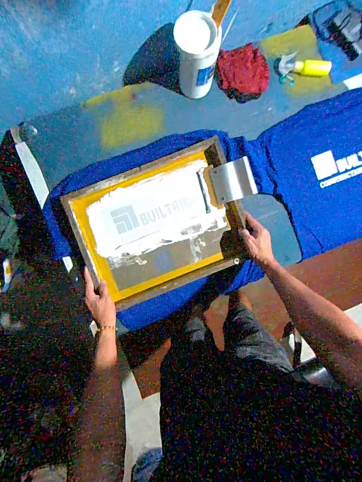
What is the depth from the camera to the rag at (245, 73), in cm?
67.4
